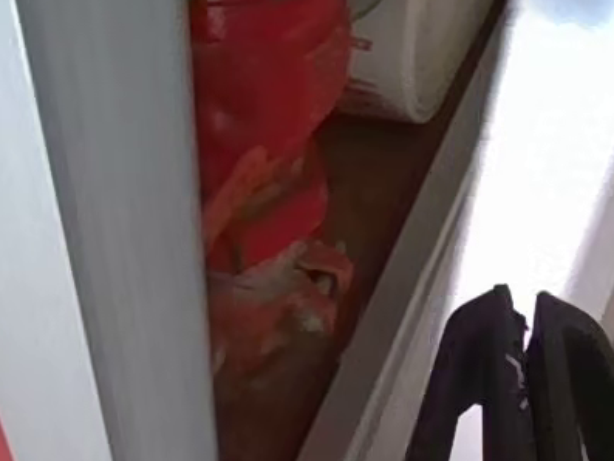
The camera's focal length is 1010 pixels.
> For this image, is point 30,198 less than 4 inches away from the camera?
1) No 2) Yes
1
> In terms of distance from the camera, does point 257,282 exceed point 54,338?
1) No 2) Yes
2
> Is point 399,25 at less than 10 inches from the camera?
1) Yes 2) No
2
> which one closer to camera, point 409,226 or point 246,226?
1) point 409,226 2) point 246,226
2
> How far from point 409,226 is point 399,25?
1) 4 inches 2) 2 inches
1
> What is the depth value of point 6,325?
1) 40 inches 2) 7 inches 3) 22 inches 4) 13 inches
2
